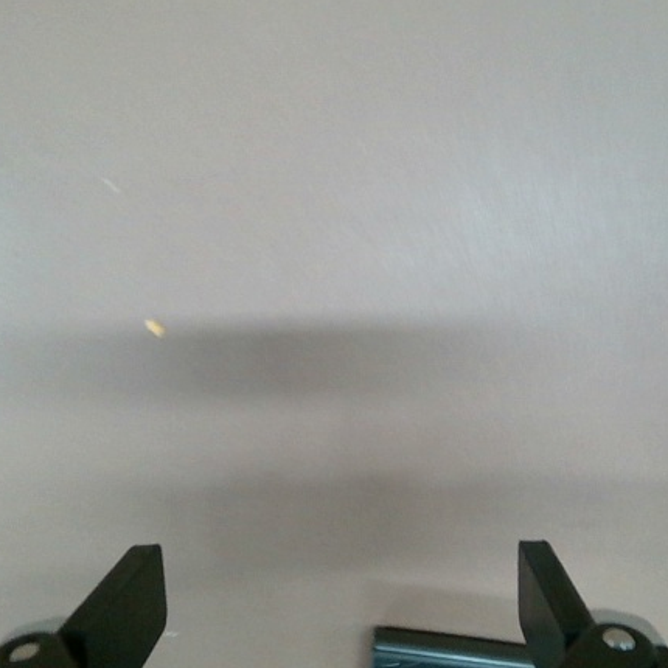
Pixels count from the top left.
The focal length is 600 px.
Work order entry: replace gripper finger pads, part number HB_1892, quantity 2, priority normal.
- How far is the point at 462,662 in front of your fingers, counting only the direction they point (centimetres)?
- 7.1 cm
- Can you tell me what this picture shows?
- It shows a mostly bare, greyish surface with a tiny yellowish speck on it, two black gripper fingers at the lower corners, and part of a dark, shiny object at the bottom edge.
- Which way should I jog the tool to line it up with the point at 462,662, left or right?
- right
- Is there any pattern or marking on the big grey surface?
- It has no printed pattern, just soft dark shadow-like bands and faint fine streaks where the light catches it.
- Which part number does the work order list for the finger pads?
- The part number listed is HB_1892.
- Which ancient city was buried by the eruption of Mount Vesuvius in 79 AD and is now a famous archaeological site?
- Pompeii was buried by that eruption.
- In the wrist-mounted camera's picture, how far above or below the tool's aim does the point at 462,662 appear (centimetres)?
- down by 8.3 cm
